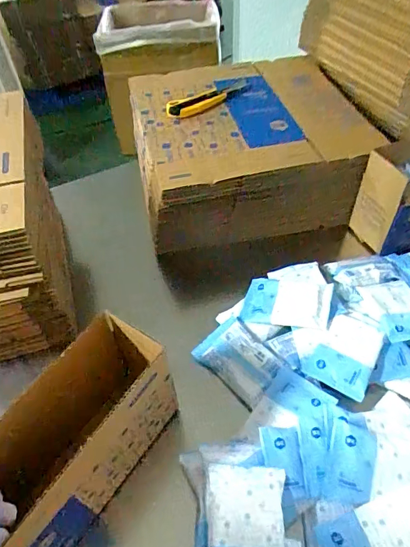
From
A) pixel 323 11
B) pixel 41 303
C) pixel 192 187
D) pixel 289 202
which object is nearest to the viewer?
pixel 41 303

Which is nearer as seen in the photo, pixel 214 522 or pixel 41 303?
pixel 214 522

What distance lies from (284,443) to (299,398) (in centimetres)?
9.1

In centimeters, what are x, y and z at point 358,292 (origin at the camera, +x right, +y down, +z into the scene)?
(25.8, 3.2, 72.3)

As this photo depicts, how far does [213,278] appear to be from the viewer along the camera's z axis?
1.013m

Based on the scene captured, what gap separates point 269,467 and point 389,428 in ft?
0.517

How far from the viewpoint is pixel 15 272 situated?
0.568 m

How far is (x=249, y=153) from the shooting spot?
77.1 cm

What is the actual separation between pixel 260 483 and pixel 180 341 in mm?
613

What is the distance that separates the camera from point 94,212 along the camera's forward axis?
3.287 ft

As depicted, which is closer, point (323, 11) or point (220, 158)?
point (220, 158)

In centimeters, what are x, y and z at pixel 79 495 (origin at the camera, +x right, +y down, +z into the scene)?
(-13.0, 23.1, 44.6)

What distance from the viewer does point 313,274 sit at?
2.511ft

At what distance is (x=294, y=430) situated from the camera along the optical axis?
1.763 ft

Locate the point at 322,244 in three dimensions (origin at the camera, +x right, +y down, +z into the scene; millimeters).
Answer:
(249, -61, 909)

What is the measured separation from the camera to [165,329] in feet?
3.588

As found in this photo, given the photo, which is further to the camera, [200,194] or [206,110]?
[206,110]

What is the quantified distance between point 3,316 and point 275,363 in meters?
0.401

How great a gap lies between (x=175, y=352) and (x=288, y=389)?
1.712 ft

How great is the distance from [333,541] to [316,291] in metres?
0.347

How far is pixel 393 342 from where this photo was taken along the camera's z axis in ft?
2.080

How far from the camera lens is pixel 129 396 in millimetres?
449

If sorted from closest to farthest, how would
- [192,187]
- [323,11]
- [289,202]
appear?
[192,187]
[289,202]
[323,11]
